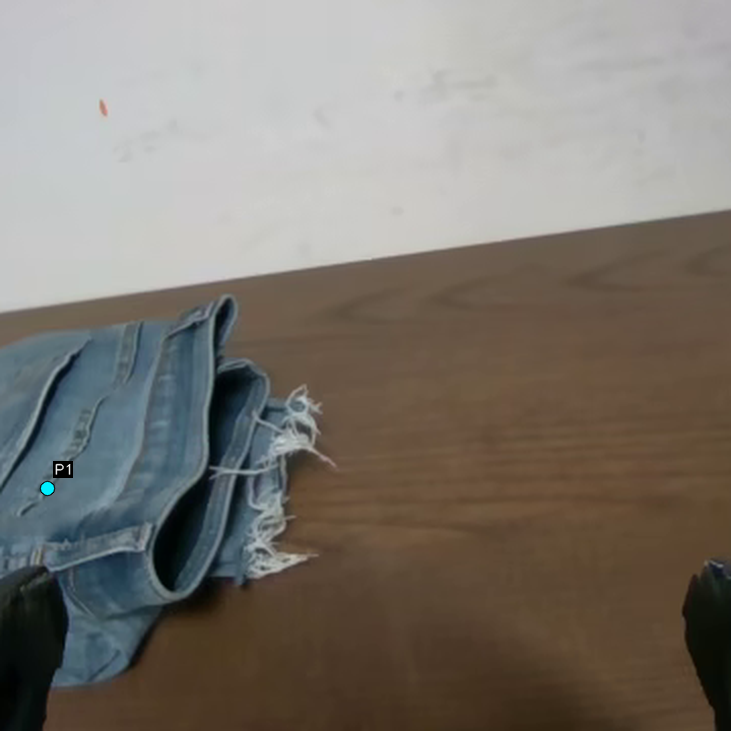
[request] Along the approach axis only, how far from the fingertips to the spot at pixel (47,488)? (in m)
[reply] 0.184
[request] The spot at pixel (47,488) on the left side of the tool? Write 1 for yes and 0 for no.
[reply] 1
